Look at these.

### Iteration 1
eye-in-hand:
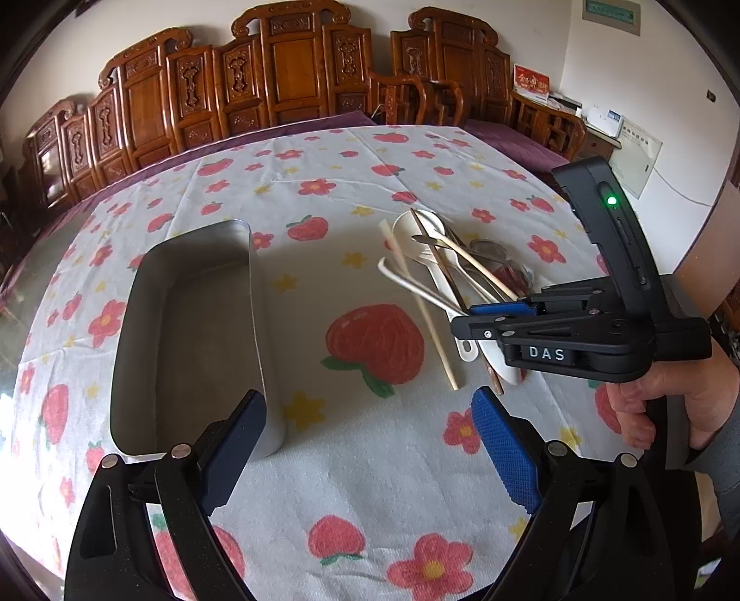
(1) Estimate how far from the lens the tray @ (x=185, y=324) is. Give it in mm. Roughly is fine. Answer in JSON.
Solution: {"result_mm": 230}
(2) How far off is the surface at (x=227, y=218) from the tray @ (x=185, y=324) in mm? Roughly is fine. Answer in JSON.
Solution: {"result_mm": 176}
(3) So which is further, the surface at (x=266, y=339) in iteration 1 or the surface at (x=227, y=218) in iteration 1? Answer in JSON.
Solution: {"result": "surface at (x=227, y=218) in iteration 1"}
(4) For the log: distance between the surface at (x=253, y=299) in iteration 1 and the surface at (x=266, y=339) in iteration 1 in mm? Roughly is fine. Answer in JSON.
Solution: {"result_mm": 33}

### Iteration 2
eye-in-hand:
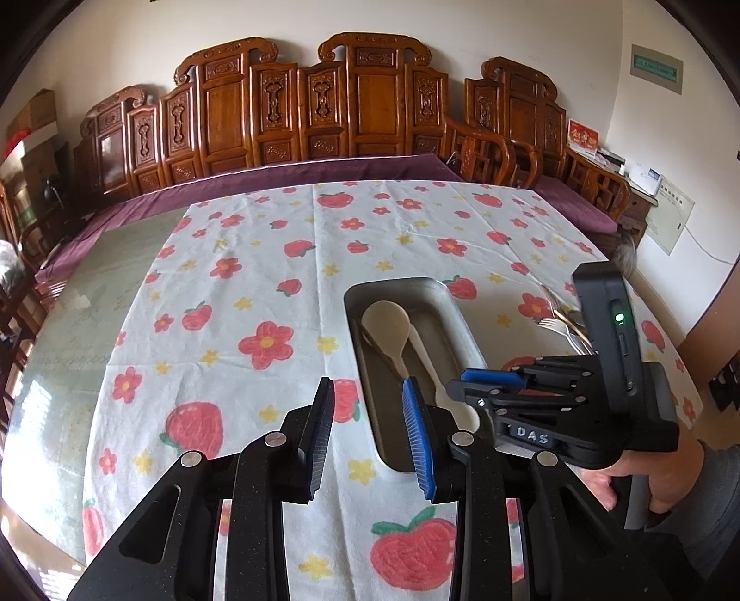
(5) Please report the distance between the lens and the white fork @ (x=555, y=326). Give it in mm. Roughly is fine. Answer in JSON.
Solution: {"result_mm": 352}
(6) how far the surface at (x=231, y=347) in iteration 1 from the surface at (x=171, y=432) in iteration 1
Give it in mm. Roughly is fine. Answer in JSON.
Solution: {"result_mm": 90}
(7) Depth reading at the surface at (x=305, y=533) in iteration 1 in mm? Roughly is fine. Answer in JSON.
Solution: {"result_mm": 138}

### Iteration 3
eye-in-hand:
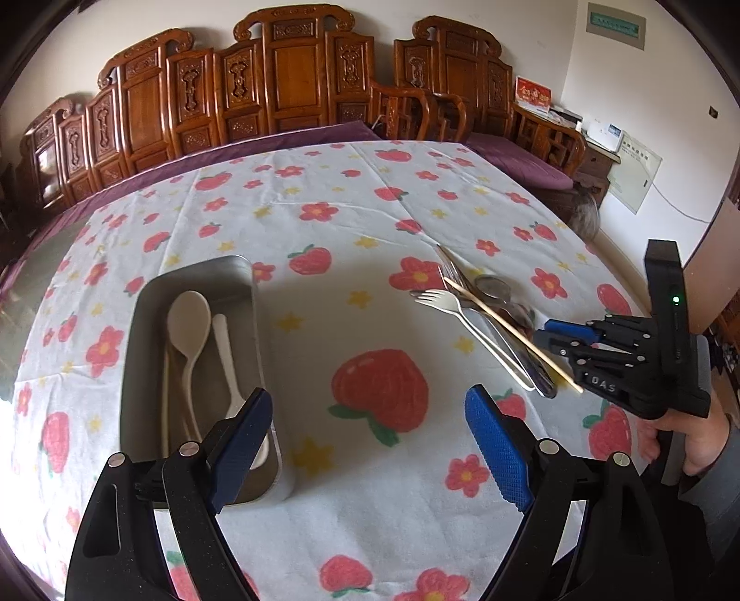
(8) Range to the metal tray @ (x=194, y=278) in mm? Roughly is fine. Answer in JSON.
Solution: {"result_mm": 237}

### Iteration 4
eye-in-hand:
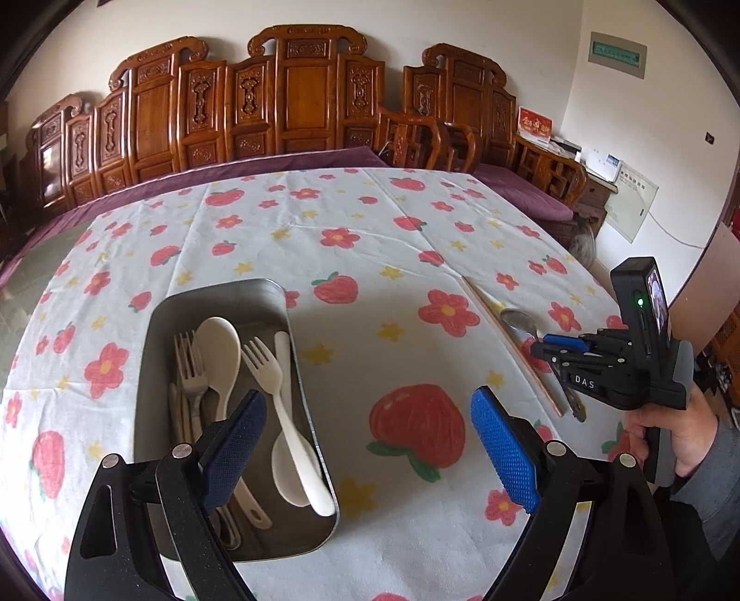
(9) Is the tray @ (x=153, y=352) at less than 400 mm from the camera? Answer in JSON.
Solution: {"result": true}

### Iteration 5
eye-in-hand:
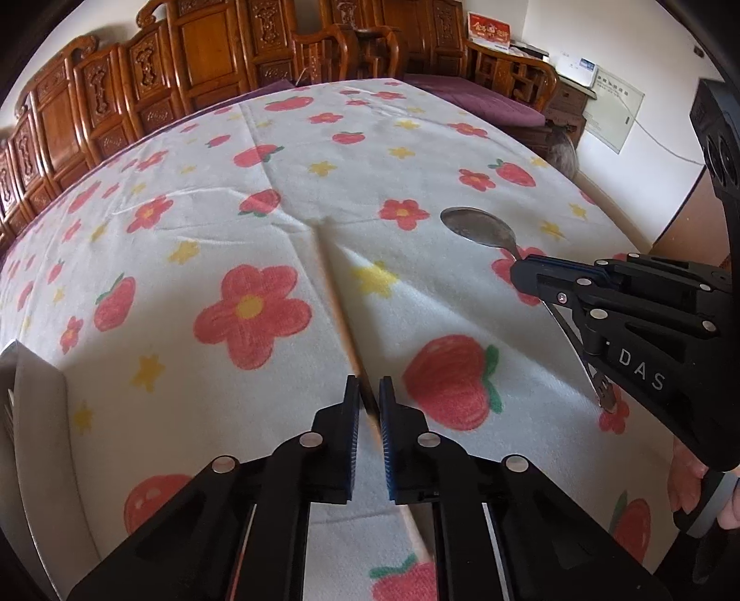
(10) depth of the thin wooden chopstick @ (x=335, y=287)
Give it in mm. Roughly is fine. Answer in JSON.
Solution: {"result_mm": 160}
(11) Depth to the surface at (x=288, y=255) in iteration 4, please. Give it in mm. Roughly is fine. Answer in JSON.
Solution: {"result_mm": 348}
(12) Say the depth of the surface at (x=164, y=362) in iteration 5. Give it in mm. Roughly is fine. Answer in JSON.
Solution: {"result_mm": 132}

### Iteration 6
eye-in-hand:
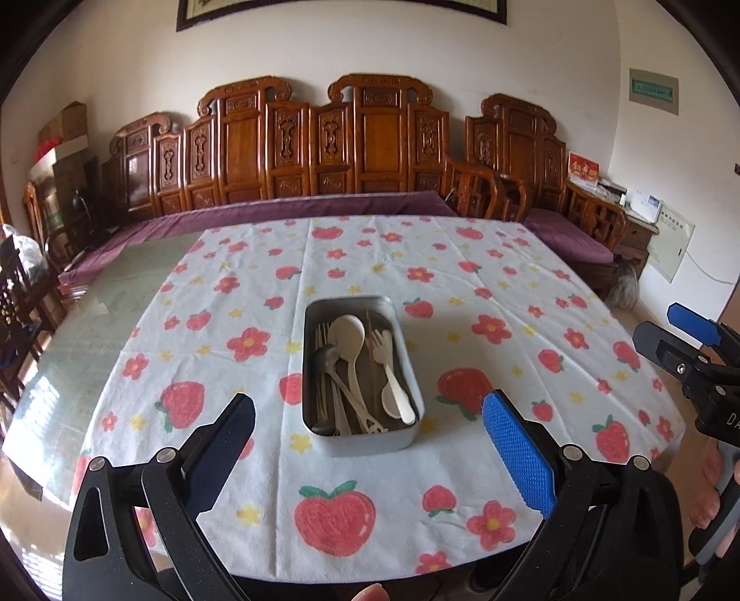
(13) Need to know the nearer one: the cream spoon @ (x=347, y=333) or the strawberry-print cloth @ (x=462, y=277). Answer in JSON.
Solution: {"result": "cream spoon"}
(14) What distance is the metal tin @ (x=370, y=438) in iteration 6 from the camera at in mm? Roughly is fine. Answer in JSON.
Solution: {"result_mm": 252}
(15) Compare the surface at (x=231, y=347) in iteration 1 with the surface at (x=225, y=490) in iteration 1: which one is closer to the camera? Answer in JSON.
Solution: {"result": "surface at (x=225, y=490) in iteration 1"}
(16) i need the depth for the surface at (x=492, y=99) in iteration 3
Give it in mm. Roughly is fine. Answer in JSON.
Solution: {"result_mm": 1095}
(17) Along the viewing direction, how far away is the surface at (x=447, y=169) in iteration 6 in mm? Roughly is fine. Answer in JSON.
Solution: {"result_mm": 1259}
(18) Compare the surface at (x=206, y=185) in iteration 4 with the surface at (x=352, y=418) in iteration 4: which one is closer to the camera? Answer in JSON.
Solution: {"result": "surface at (x=352, y=418) in iteration 4"}
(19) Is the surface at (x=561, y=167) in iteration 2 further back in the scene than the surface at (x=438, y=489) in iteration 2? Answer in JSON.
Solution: {"result": true}
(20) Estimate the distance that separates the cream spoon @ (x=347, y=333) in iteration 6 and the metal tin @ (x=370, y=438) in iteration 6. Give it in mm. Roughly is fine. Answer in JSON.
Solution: {"result_mm": 170}
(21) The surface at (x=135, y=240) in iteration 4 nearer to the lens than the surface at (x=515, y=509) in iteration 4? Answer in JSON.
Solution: {"result": false}
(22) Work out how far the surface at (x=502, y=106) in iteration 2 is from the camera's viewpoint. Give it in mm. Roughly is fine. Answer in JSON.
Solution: {"result_mm": 1067}
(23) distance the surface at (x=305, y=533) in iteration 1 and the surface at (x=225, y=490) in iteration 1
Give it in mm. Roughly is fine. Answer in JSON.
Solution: {"result_mm": 108}
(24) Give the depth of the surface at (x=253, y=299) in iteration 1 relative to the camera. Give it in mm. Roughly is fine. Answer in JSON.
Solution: {"result_mm": 188}
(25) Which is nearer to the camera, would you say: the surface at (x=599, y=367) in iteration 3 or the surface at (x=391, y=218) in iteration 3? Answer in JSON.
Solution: {"result": "surface at (x=599, y=367) in iteration 3"}
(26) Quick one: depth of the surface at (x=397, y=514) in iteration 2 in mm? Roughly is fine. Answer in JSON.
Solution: {"result_mm": 205}
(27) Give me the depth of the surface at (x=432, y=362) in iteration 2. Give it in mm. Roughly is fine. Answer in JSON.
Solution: {"result_mm": 315}
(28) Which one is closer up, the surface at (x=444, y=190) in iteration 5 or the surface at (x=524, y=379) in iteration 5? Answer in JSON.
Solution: {"result": "surface at (x=524, y=379) in iteration 5"}
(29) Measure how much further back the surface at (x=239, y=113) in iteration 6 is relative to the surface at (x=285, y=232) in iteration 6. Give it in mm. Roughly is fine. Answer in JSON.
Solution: {"result_mm": 358}
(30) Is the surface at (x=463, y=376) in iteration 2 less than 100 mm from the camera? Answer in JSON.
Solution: {"result": false}
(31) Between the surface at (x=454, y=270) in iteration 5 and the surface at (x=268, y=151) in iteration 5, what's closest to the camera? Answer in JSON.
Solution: {"result": "surface at (x=454, y=270) in iteration 5"}
